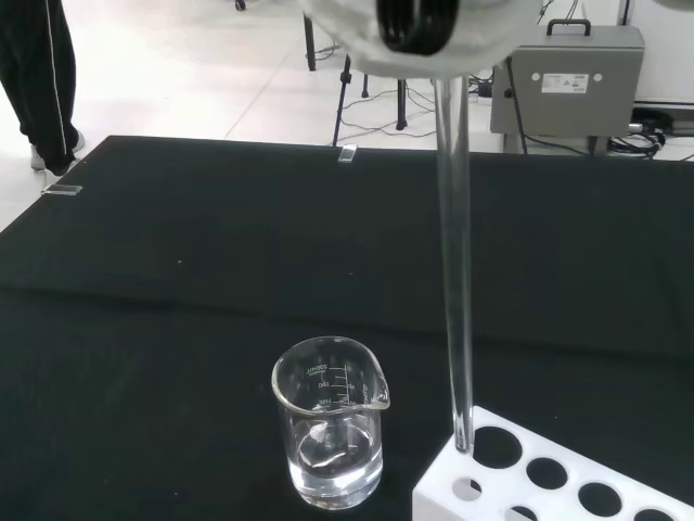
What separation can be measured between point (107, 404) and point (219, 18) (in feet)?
12.170

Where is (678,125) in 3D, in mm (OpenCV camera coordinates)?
(1237, -515, 2524)

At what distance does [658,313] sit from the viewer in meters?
0.580

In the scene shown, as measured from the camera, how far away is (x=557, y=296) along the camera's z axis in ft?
1.985

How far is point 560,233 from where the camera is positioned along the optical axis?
0.685 meters

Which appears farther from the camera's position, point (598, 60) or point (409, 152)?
point (598, 60)

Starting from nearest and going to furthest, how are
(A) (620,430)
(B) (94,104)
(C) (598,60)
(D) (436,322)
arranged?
(A) (620,430) < (D) (436,322) < (C) (598,60) < (B) (94,104)

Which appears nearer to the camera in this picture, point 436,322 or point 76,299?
point 436,322

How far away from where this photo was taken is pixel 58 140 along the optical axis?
247.1 cm

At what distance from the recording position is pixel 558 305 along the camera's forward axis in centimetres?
59.5

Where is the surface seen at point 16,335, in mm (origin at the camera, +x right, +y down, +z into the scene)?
(-301, 67, 604)

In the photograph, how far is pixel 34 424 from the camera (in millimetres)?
518

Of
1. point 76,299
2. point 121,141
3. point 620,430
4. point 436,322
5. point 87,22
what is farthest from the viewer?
point 87,22

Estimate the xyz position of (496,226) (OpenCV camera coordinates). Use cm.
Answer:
(15.4, -3.7, 70.3)

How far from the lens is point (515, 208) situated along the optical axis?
0.727 metres

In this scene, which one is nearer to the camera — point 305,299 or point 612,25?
point 305,299

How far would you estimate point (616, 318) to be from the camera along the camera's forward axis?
57.8 centimetres

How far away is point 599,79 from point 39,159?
2.062 metres

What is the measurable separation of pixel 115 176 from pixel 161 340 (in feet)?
1.091

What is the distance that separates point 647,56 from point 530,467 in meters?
2.400

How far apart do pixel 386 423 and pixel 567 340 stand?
176mm

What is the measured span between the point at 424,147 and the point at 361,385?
6.948 feet

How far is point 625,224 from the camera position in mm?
693
